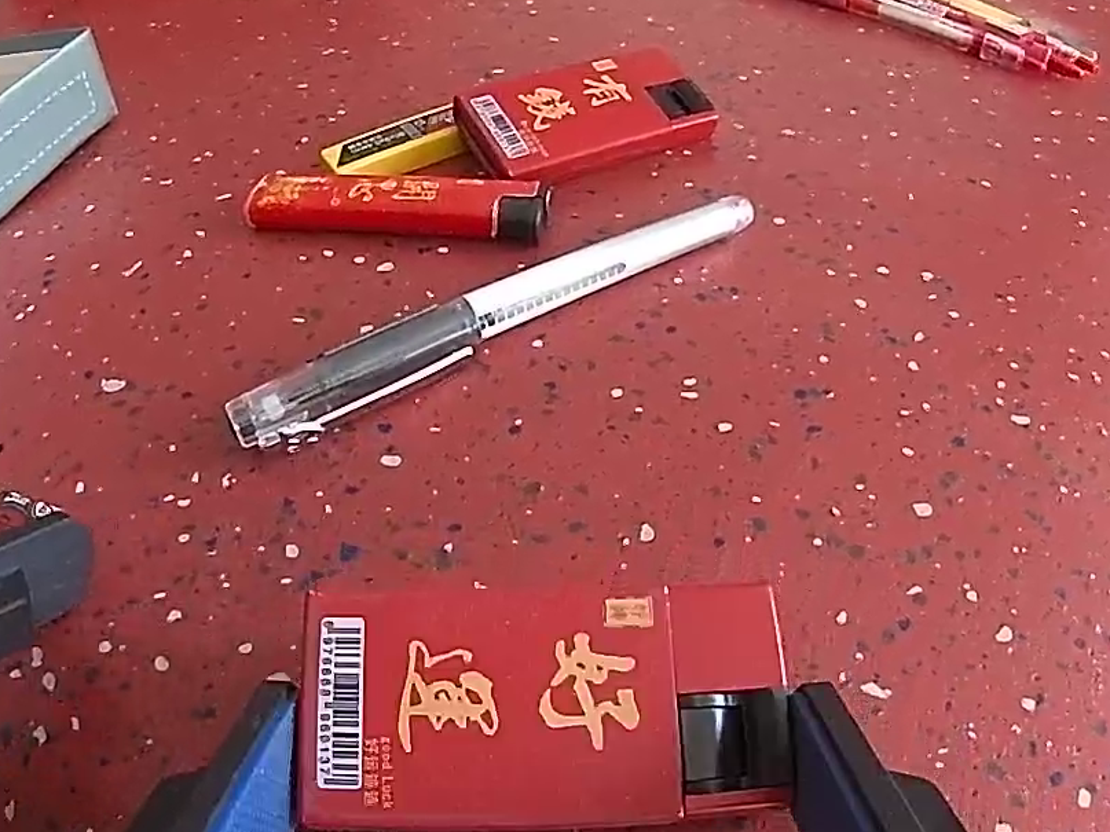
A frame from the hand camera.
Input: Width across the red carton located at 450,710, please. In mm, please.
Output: about 32 millimetres
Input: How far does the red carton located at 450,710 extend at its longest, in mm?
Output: about 65 millimetres
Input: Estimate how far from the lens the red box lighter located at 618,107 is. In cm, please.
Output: about 21.6 centimetres
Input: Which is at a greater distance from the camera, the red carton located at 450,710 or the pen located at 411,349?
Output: the pen
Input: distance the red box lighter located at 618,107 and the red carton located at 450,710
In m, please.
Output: about 0.173 metres
